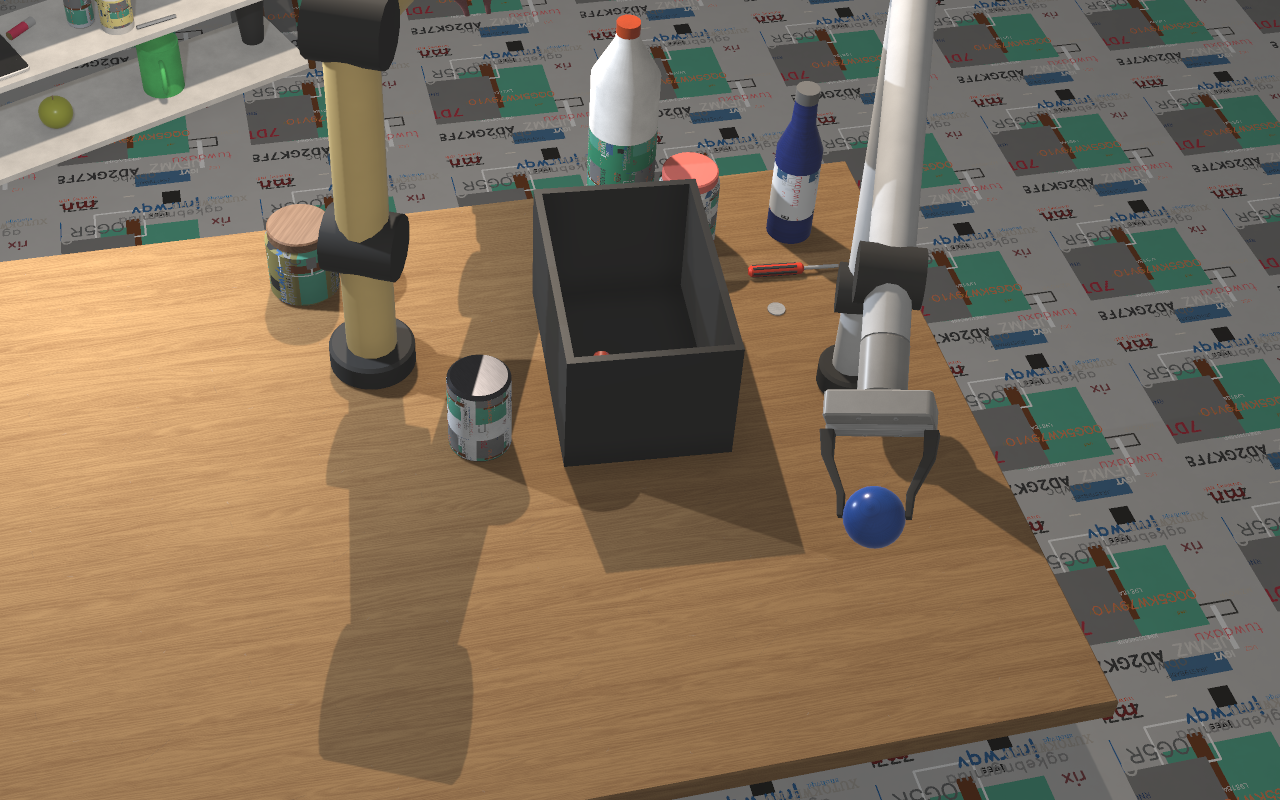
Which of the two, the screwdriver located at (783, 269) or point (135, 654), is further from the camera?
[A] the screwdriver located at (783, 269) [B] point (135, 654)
A
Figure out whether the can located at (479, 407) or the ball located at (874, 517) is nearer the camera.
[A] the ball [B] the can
A
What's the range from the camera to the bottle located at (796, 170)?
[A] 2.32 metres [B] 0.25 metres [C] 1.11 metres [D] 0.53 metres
A
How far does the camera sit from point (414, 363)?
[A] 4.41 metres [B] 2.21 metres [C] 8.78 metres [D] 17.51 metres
B
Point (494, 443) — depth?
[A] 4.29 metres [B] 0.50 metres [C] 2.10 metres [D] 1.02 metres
C
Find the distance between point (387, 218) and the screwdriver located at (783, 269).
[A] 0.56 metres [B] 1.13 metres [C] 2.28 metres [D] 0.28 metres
A
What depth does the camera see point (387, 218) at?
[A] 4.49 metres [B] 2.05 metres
B
